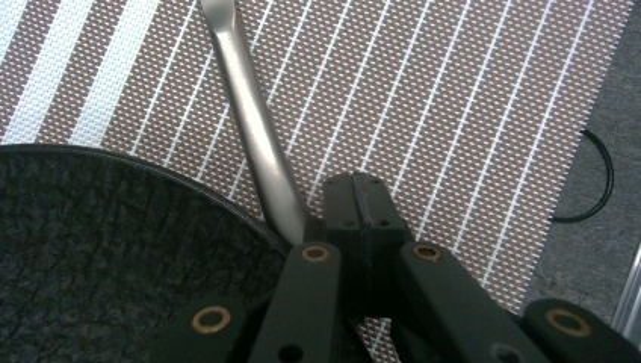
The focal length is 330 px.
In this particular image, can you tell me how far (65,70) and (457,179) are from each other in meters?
0.142

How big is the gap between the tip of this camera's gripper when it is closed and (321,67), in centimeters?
4.6

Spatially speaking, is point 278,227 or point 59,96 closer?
point 278,227

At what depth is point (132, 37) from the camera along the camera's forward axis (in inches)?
4.55

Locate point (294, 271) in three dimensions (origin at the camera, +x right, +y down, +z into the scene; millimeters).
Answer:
(-5, 18, 64)

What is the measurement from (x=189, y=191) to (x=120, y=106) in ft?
0.170

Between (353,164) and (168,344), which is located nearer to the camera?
(168,344)

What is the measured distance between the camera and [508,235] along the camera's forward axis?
0.359 ft

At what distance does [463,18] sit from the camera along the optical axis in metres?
0.112

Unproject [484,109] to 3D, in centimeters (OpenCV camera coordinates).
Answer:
(5.6, -2.4, 11.1)

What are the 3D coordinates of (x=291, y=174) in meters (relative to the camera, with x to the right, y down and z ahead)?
(-0.010, -0.002, 0.110)

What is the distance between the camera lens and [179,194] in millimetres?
90

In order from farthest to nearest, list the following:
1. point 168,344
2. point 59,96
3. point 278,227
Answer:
point 59,96 → point 278,227 → point 168,344

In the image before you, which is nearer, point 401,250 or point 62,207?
point 401,250

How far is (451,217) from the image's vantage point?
110mm

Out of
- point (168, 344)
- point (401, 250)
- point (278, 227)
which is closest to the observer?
point (168, 344)

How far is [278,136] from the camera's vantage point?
0.113 meters

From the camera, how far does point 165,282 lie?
97 millimetres

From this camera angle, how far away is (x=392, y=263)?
7.5 centimetres

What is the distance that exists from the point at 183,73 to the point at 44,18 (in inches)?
2.16

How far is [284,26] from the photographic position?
0.114 m

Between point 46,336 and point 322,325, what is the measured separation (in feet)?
0.335

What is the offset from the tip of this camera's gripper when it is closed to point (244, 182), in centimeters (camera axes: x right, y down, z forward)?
(-3.5, -0.6, 0.0)

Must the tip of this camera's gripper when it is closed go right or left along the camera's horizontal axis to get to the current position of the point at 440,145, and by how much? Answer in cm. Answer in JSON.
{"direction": "right", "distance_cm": 3.2}

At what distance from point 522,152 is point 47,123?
165mm

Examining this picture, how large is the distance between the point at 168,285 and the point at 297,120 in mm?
66

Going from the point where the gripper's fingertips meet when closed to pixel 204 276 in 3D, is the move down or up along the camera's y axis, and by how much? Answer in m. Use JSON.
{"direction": "down", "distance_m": 0.021}
